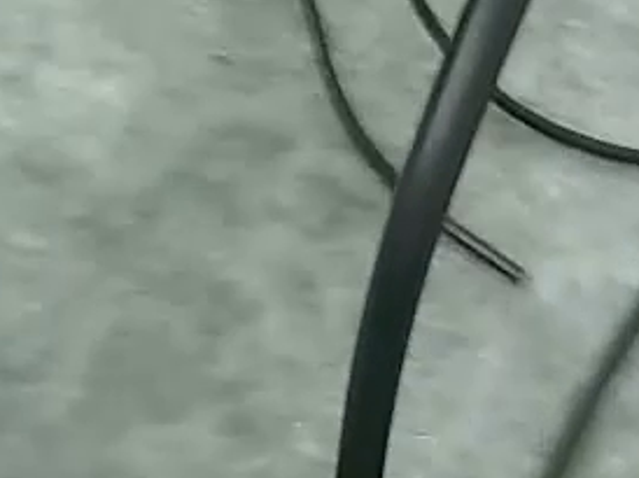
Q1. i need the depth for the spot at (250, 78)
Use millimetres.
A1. Depth: 242 millimetres.

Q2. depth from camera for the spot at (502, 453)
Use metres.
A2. Maybe 0.199 metres.

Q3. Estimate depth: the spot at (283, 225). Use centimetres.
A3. Roughly 22.4 centimetres from the viewpoint.

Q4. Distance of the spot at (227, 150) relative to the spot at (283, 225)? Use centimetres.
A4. Around 2.2 centimetres.

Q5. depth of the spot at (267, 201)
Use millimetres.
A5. Depth: 227 millimetres.

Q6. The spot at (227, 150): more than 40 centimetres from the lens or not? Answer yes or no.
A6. no

